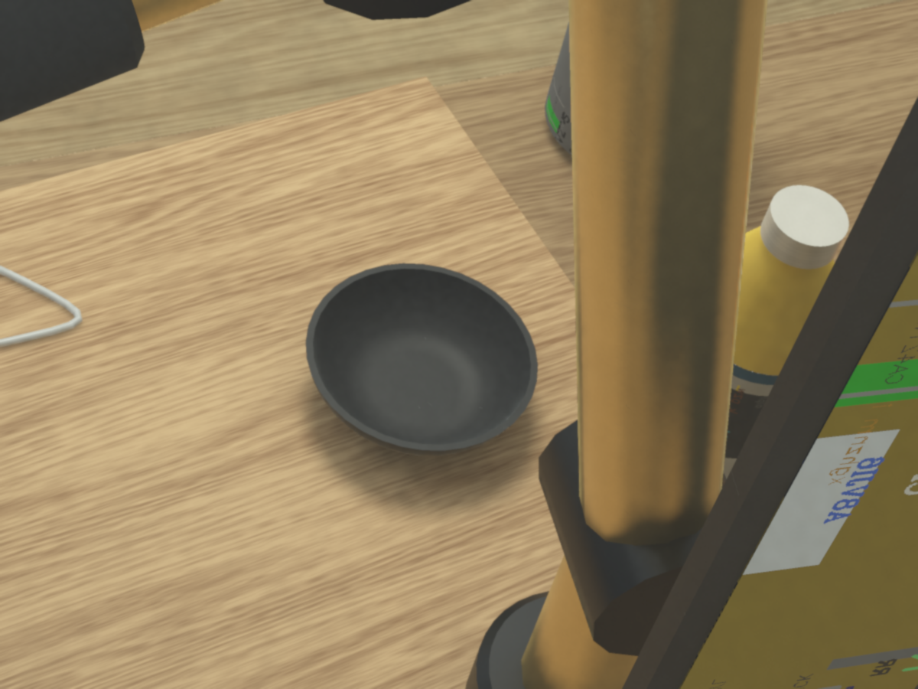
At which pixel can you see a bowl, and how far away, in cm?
(421, 358), 84.9 cm

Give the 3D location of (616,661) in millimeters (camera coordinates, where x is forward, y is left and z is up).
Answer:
(679, -54, -108)

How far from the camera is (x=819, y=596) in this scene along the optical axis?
1.488 feet

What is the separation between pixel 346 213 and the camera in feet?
2.95

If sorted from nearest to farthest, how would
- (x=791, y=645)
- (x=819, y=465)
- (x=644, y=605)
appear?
(x=819, y=465) < (x=791, y=645) < (x=644, y=605)

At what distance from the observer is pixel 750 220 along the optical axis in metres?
0.94

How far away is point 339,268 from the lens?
877 mm

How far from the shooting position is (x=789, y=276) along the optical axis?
29.24 inches

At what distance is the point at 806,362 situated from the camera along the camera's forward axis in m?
0.38

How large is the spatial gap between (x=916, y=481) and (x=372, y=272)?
448mm

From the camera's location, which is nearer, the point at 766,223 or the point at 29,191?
the point at 766,223

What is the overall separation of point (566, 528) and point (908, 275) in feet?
0.99

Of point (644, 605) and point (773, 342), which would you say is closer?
point (644, 605)

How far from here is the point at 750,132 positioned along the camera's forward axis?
1.563 feet

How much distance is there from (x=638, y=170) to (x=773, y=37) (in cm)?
57.9

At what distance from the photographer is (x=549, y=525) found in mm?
813

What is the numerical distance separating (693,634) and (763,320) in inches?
12.26

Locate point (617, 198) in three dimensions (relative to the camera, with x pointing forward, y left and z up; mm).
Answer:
(483, -39, 35)
